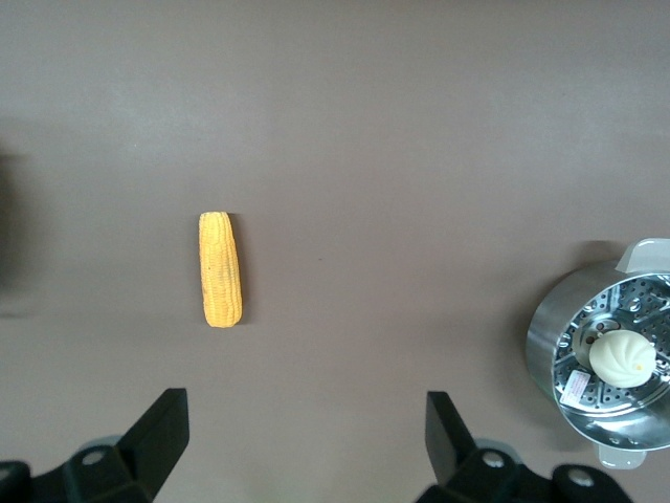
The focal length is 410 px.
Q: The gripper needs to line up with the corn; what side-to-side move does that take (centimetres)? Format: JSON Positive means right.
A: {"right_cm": -13.8}
